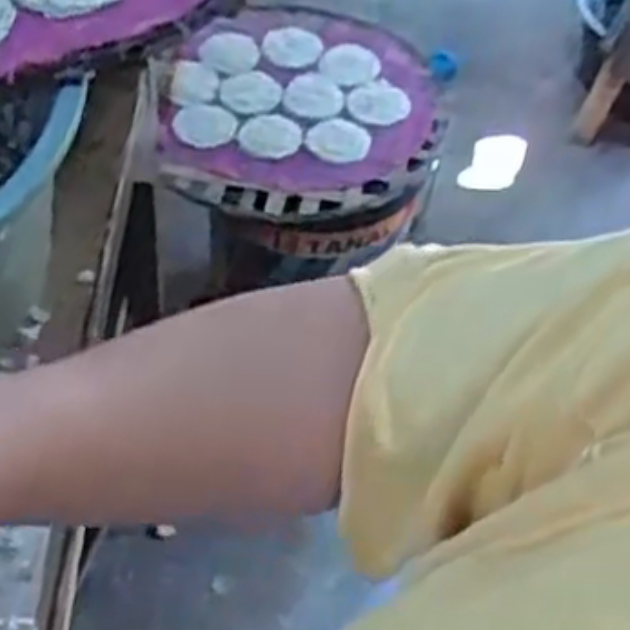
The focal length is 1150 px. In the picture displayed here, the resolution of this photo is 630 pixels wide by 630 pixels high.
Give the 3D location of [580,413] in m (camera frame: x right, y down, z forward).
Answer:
(0.069, 0.026, 0.316)

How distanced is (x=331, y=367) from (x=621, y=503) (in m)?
0.161

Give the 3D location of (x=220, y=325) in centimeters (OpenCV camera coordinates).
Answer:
(-3.4, 0.4, 41.7)

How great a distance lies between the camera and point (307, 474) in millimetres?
428

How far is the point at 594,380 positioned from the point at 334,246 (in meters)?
1.222

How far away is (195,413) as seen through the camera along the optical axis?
40.5 centimetres

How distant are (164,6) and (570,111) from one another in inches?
58.60

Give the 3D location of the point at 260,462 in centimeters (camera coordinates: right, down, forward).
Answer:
(-2.0, 5.4, 42.0)

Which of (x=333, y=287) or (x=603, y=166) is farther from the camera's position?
(x=603, y=166)

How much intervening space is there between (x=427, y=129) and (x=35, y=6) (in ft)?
2.799

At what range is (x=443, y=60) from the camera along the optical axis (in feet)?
7.087

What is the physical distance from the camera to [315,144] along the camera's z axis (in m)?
1.468

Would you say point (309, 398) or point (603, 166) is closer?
point (309, 398)

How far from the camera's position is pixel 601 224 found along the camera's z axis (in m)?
2.064

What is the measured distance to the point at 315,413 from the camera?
0.431 metres

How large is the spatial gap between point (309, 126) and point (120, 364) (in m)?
1.127

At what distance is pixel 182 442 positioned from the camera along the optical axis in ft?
1.314

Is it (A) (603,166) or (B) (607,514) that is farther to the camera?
(A) (603,166)

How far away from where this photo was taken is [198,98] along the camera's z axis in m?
1.517

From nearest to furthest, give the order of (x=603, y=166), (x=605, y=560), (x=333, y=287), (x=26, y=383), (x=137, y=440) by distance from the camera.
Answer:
(x=605, y=560) < (x=26, y=383) < (x=137, y=440) < (x=333, y=287) < (x=603, y=166)

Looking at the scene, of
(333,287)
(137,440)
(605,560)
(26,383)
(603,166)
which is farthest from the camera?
(603,166)

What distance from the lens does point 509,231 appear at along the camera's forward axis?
1.995 m

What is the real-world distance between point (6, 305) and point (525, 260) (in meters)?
0.490
